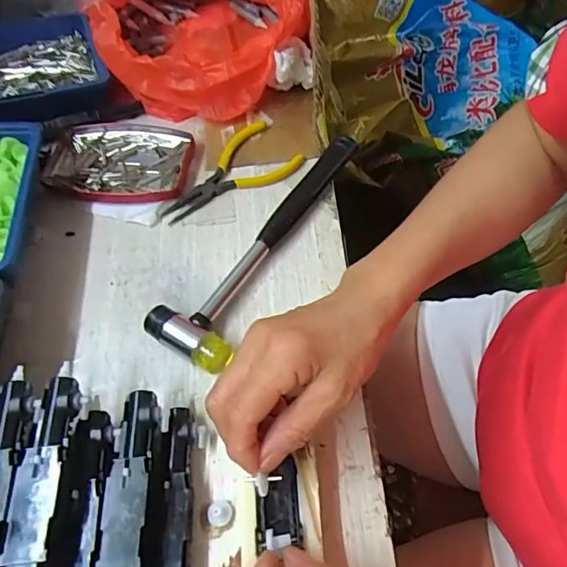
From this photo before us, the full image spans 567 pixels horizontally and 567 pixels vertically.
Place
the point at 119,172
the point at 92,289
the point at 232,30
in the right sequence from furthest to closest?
the point at 232,30, the point at 119,172, the point at 92,289

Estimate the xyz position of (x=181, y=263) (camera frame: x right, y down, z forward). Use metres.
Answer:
(-0.079, -0.016, 0.397)

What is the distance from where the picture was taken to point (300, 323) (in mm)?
255

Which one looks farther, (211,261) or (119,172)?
(119,172)

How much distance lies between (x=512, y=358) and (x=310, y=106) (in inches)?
11.27

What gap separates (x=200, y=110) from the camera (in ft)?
1.50

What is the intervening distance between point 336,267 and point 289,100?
0.628ft

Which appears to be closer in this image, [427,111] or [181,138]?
[181,138]

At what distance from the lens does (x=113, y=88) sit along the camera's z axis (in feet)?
1.50

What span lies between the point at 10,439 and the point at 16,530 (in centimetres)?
5.1

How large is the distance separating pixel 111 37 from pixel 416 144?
0.48m

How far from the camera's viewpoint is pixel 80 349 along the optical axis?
1.209 feet

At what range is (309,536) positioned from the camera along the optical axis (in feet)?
0.91

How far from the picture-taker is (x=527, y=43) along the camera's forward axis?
77.7 cm

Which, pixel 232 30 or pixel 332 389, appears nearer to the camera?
pixel 332 389

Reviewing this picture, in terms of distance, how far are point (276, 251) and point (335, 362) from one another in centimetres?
15.4

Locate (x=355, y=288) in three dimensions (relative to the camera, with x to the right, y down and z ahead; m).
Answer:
(0.041, 0.003, 0.285)

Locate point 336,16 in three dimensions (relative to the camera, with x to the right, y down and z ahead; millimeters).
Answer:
(78, -396, 714)

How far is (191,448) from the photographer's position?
315 millimetres

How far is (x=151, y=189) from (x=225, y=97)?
0.11m

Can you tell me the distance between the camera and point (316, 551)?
0.893ft

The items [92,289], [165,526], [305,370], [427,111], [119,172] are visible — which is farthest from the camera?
[427,111]

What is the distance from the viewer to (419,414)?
484 millimetres
